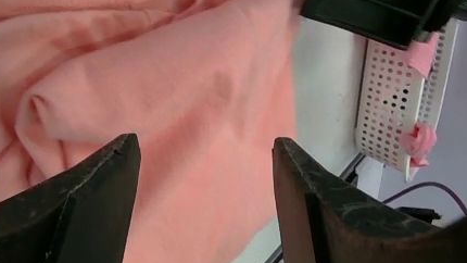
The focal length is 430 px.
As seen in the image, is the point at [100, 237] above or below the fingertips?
In the image, the point at [100, 237] is below the fingertips.
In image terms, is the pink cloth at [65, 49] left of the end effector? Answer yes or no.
yes
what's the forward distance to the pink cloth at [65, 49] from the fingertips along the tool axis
Looks like 54 mm.
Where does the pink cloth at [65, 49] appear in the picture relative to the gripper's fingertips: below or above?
The pink cloth at [65, 49] appears above the gripper's fingertips in the picture.
